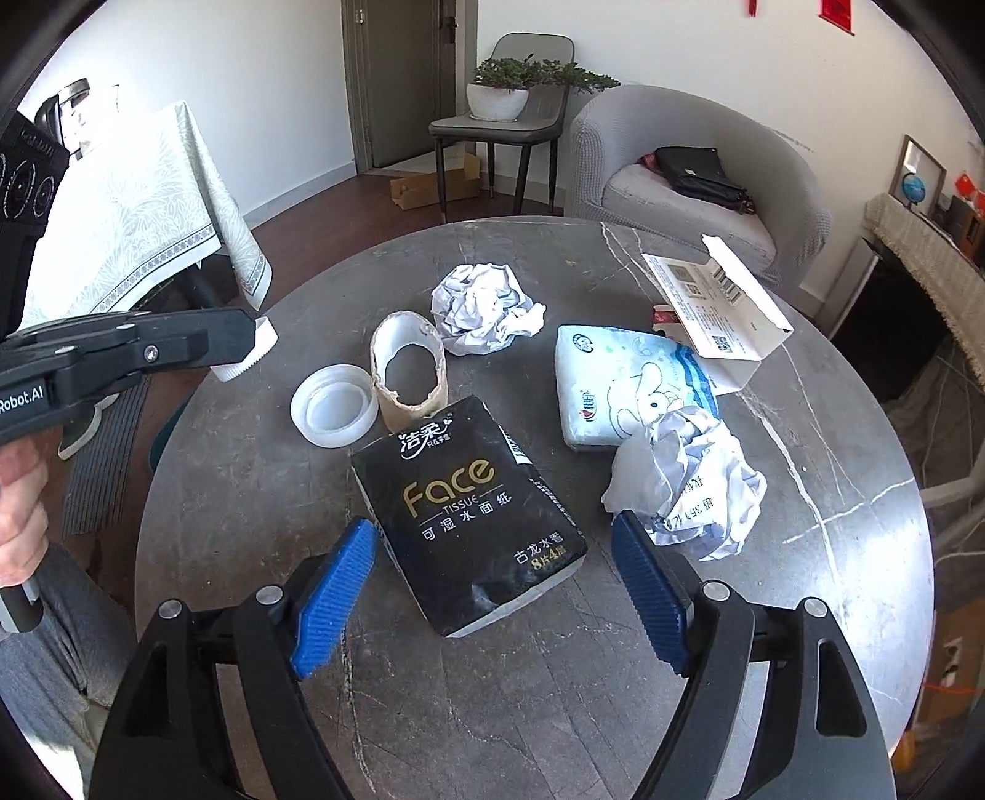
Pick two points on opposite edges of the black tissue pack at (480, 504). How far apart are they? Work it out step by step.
Real size ≈ 5.6 cm
Endpoints: (390, 557), (538, 472)
Size in pixels = sqrt((538 - 390)^2 + (557 - 472)^2) = 171 px
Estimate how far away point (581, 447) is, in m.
0.154
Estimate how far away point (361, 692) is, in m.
0.096
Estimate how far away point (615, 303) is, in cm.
22.0
